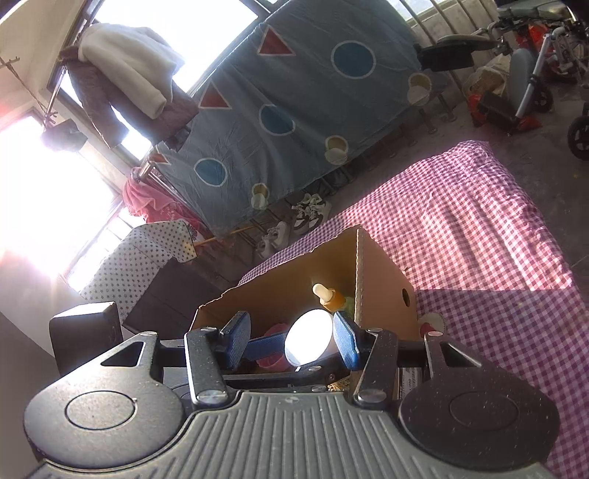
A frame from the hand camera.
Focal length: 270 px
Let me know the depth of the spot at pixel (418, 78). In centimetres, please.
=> Around 102.1 cm.
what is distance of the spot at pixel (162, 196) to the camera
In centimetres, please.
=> Around 170.4 cm.
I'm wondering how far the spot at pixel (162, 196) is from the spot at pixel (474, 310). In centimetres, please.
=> Around 187.9 cm.
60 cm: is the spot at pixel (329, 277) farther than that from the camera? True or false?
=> False.
